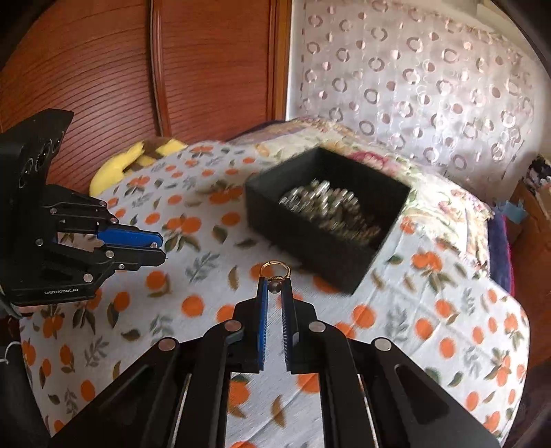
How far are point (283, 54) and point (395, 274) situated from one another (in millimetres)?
2283

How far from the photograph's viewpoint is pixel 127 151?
45.0 cm

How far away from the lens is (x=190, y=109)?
0.78 m

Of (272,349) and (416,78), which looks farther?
(416,78)

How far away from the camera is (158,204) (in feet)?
0.83

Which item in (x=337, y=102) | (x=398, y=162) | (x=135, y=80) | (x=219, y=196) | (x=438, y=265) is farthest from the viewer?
(x=337, y=102)

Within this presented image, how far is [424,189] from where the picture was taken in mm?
808

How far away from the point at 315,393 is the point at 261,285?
9.0 centimetres

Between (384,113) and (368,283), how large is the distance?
1.94 metres

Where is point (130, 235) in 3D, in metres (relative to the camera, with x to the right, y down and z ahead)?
(-0.120, 0.002, 0.147)

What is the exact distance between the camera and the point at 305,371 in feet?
0.22

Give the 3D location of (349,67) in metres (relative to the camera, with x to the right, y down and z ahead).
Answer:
(0.677, -1.499, 1.404)

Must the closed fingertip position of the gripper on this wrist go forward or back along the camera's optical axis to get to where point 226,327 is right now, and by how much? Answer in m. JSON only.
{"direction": "back", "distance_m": 0.054}

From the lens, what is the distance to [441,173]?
143.1 cm

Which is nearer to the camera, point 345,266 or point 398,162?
point 345,266

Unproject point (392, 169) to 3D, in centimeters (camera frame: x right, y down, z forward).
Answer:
(58.9, -31.6, 91.0)

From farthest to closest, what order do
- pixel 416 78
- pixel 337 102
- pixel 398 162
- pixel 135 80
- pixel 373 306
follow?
pixel 337 102, pixel 416 78, pixel 398 162, pixel 135 80, pixel 373 306

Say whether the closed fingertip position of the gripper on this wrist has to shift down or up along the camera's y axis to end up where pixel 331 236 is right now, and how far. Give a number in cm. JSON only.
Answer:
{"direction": "up", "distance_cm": 3.4}

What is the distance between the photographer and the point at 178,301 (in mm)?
162

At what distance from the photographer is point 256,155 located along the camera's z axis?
34.5cm

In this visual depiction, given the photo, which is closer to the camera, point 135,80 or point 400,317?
point 400,317

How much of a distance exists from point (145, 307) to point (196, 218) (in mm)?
117

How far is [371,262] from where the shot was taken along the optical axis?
13.0cm

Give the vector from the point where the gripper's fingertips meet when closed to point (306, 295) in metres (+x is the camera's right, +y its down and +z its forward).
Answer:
(0.025, 0.016, 0.041)

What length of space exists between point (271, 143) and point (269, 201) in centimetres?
84.0

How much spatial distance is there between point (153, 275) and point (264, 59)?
4.151ft

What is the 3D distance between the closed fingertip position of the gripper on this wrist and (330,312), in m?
0.06
